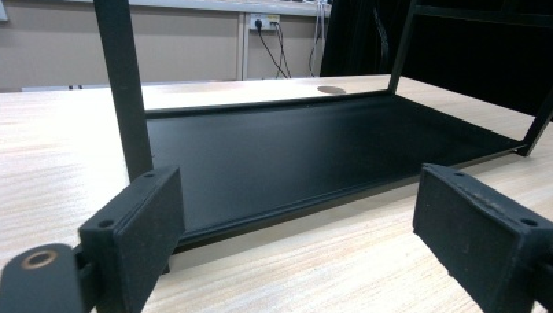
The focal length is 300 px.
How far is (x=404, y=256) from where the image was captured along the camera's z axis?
160 millimetres

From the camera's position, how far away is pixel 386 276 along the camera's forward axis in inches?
5.80

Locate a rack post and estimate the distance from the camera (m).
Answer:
[125,81], 0.103 m

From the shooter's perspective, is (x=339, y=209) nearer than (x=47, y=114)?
Yes

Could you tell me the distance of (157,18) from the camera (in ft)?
4.07

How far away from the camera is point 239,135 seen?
0.843 feet

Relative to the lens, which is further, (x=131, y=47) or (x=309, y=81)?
(x=309, y=81)

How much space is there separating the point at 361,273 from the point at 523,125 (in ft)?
1.24

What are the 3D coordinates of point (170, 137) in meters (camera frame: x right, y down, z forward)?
(-0.085, -0.015, 0.239)

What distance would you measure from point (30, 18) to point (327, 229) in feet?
4.55

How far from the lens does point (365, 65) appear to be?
53.95 inches

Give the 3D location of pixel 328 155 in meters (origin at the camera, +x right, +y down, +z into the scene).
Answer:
(0.042, 0.000, 0.239)

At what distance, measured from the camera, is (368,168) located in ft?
0.75

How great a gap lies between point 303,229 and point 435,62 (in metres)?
0.93

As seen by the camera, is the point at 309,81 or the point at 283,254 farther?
the point at 309,81

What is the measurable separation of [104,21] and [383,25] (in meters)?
1.39

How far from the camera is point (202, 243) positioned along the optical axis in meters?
0.15

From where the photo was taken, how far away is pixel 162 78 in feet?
4.44
